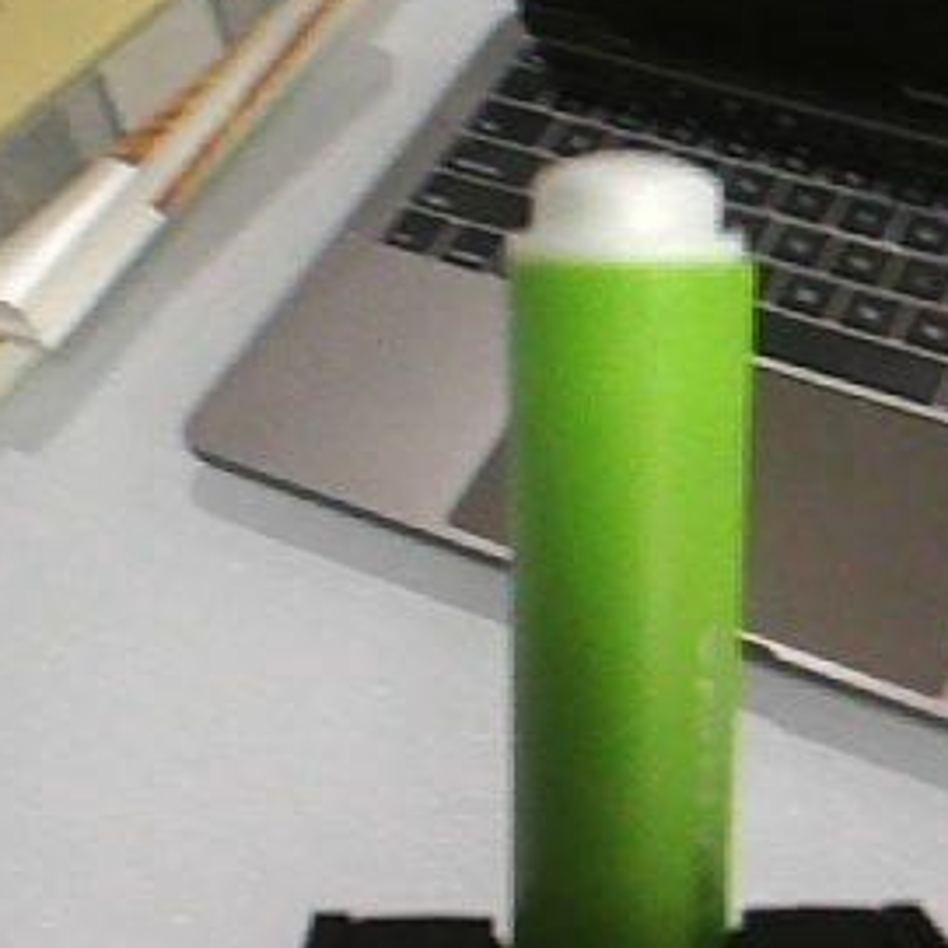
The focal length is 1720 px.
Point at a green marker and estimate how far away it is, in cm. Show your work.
Pixel: (627, 285)
Edge pixels: (515, 806), (729, 806)
Size in pixels = 729 - 515 = 214 px
Physical size ≈ 1.3 cm
Distance = focal length * physical size / size in pixels = 1720 * 1.3 / 214 = 10.4 cm
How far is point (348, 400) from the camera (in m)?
0.48
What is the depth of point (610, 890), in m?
0.11
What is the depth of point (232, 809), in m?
0.41
